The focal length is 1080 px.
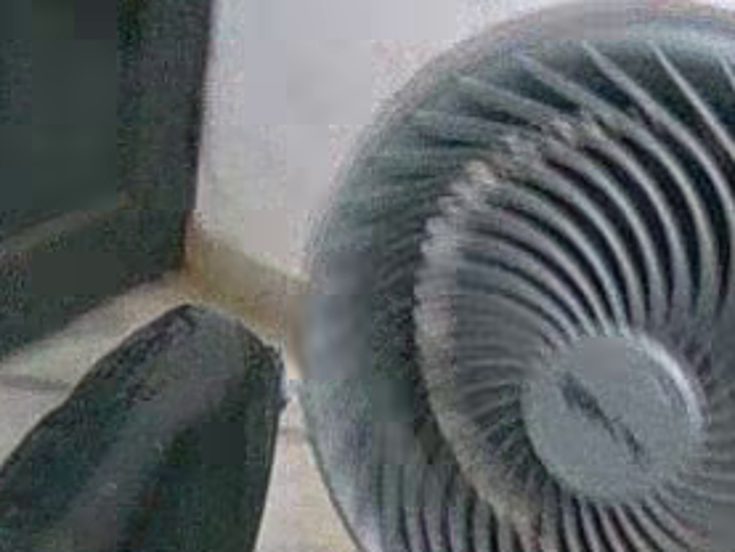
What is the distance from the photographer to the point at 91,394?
0.085 metres

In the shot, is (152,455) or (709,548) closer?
(152,455)

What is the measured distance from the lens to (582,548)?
384 mm

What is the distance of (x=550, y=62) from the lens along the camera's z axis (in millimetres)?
358

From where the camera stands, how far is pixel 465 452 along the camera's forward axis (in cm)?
40.9

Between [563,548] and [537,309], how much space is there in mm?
91

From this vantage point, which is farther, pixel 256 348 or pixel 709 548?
pixel 709 548

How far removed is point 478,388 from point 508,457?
2.8 centimetres

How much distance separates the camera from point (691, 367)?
34.8cm

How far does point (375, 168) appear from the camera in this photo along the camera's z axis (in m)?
0.397

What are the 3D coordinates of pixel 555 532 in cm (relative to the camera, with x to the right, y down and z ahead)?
(7.0, 9.5, 38.9)

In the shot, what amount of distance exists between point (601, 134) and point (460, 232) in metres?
0.065

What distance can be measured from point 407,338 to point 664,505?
116 mm

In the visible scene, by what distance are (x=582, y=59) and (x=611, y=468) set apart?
140mm

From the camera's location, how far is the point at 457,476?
41.3cm

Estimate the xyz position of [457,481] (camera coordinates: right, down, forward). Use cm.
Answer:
(3.5, 8.0, 41.3)

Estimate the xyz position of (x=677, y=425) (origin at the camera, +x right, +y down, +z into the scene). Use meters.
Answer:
(0.105, 0.051, 0.351)

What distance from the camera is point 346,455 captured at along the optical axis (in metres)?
0.430

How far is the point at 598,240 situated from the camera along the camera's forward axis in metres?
0.362

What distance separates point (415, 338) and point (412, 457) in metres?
0.049
